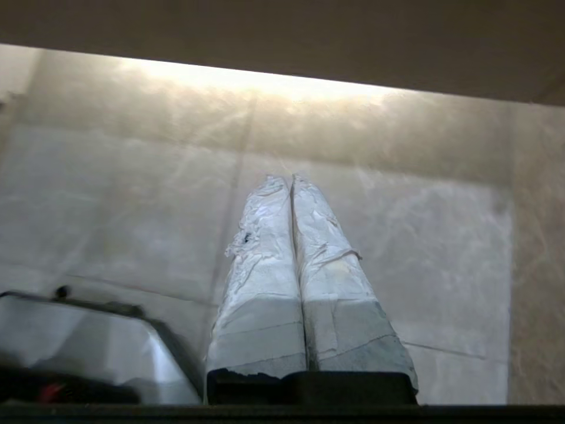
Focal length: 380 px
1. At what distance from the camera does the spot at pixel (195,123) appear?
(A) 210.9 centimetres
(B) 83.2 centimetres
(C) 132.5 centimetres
(B)
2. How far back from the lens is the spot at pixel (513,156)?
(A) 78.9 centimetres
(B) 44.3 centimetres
(A)
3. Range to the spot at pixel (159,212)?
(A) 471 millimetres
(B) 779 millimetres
(B)
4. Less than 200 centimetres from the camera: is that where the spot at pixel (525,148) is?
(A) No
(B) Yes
(B)
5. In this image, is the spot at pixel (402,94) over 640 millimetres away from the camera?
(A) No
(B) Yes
(B)
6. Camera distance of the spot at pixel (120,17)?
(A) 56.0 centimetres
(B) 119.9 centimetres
(A)
